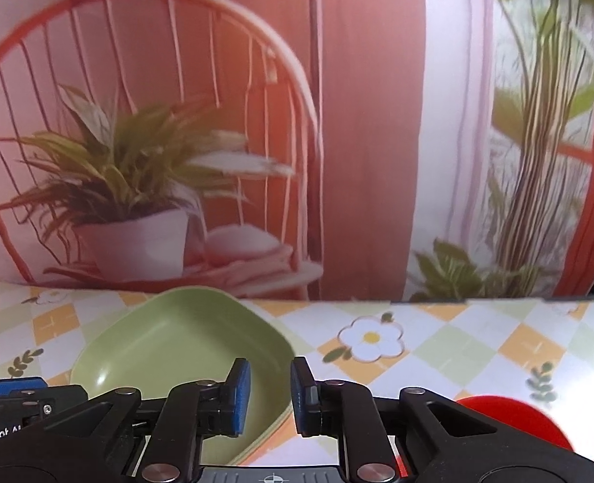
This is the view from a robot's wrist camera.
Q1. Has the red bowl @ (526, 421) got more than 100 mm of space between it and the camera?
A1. Yes.

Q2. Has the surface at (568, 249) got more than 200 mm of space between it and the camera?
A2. Yes.

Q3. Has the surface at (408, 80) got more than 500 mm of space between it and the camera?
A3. No.

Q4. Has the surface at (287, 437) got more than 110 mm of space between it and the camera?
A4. Yes.

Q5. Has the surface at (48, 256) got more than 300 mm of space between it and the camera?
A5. Yes.

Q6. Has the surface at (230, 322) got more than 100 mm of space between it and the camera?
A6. Yes.

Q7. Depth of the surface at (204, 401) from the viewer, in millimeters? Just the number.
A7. 88

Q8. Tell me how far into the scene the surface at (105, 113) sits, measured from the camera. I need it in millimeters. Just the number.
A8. 313

